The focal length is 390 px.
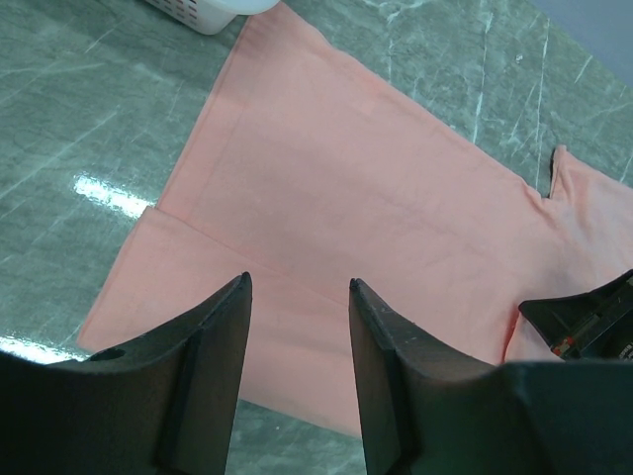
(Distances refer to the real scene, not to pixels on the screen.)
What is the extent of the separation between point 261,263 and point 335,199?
0.313ft

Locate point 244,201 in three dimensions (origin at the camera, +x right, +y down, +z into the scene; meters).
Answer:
(-0.062, -0.034, 0.340)

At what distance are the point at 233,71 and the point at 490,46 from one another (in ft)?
1.076

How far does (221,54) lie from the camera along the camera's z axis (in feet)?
1.125

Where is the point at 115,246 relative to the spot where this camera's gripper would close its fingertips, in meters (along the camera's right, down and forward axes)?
(-0.149, -0.012, 0.149)

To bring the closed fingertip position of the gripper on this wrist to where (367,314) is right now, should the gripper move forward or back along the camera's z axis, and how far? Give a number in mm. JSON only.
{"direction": "back", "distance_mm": 41}

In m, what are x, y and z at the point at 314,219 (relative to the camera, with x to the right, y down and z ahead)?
(-0.001, -0.019, 0.364)

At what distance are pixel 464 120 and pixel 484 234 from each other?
13.3 cm

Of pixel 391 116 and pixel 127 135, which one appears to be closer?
pixel 127 135

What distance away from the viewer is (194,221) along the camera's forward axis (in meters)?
0.323

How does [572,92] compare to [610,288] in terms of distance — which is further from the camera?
[572,92]

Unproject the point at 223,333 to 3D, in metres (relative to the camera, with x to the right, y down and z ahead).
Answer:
(-0.025, 0.025, 0.105)

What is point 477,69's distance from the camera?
46.1cm

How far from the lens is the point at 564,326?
0.378 m

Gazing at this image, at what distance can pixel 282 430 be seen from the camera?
0.336m

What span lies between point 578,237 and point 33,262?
1.954 feet

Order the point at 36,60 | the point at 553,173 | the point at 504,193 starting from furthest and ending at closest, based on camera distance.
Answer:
the point at 553,173
the point at 504,193
the point at 36,60

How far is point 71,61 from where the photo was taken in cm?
29.8

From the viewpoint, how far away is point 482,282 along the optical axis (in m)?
0.434

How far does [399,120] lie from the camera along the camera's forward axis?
16.15 inches

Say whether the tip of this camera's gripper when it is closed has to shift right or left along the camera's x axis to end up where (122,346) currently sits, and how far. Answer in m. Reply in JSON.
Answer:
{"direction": "left", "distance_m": 0.035}

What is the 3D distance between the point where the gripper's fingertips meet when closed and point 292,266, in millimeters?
203

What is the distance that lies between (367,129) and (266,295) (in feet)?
0.641

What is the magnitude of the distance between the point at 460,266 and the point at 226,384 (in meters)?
0.364

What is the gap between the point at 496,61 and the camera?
0.475m

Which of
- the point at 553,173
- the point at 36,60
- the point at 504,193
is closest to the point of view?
the point at 36,60

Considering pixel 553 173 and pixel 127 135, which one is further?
pixel 553 173
